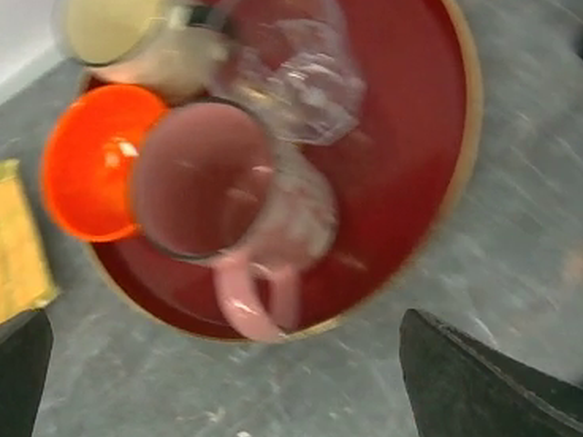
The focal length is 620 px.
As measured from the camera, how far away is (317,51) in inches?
16.32

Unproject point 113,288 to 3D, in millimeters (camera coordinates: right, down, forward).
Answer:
(-138, 55, 468)

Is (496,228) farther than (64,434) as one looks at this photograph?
No

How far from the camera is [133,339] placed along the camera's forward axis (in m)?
0.453

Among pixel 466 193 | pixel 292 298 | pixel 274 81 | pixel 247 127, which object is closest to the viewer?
pixel 247 127

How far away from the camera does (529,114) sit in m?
0.391

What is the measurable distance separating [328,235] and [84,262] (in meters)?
0.207

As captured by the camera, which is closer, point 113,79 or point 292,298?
point 292,298

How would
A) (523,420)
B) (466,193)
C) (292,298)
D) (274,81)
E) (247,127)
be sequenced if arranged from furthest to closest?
(274,81) → (466,193) → (292,298) → (247,127) → (523,420)

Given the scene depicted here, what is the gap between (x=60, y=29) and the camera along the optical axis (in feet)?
1.366

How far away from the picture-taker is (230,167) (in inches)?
14.53

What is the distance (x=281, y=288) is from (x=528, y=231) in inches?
5.87

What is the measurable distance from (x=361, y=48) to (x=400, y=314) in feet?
0.598

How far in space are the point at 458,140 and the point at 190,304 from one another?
209mm

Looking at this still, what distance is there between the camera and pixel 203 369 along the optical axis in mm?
429

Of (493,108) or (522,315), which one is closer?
(522,315)

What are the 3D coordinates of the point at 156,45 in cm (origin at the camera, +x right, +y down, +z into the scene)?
(-8.7, -11.1, 39.4)

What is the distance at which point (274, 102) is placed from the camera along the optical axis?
0.425 m

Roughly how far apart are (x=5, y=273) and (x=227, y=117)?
27.0 centimetres

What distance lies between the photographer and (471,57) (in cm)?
38.3

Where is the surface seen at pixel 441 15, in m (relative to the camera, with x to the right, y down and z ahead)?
(0.094, -0.129, 0.407)

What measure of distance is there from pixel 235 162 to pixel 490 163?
6.18 inches

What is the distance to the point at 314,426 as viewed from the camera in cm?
39.6
